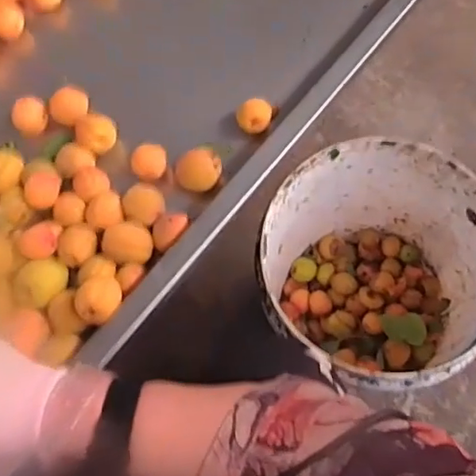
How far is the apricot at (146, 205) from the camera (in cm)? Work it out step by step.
Edges: (145, 183), (145, 226)
Real size ~ 4.8 cm
Size in the image = 226 - 183 = 43 px
Focal length ~ 550 px
Depth = focal length * real size / size in the image = 550 * 4.8 / 43 = 61.4 cm
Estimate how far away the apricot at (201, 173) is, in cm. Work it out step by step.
Edges: (174, 170), (222, 170)
Real size ~ 5.5 cm
Size in the image = 222 - 174 = 48 px
Depth = focal length * real size / size in the image = 550 * 5.5 / 48 = 63.0 cm
